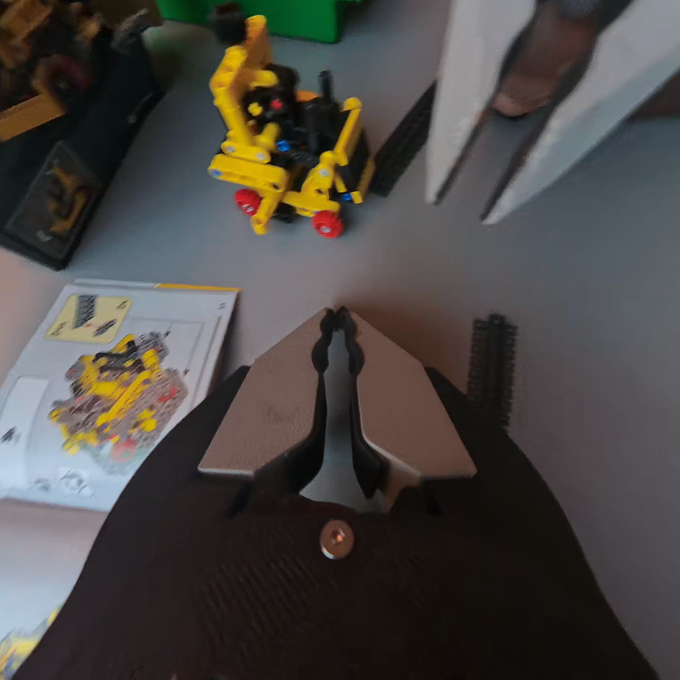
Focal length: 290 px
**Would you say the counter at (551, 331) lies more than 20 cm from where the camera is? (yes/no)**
No

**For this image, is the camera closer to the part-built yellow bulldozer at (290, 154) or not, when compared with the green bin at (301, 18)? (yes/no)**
Yes

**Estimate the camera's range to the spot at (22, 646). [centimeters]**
Approximately 11.5 cm

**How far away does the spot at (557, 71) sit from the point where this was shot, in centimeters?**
Approximately 12.1 cm

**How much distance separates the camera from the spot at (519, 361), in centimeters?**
Approximately 14.6 cm

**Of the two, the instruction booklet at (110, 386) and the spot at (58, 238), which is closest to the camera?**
The instruction booklet at (110, 386)

